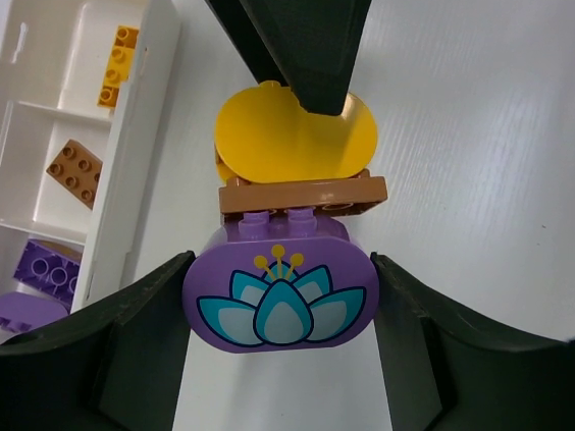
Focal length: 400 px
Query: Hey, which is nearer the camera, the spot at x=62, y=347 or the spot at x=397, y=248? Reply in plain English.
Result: Out of the spot at x=62, y=347 and the spot at x=397, y=248, closest to the camera is the spot at x=62, y=347.
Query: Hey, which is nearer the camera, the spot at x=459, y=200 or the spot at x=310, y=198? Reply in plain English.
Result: Out of the spot at x=459, y=200 and the spot at x=310, y=198, closest to the camera is the spot at x=310, y=198.
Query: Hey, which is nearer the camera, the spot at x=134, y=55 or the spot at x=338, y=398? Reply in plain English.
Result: Out of the spot at x=134, y=55 and the spot at x=338, y=398, closest to the camera is the spot at x=134, y=55.
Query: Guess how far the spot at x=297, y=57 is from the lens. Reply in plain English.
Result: The spot at x=297, y=57 has a depth from the camera of 107 mm.
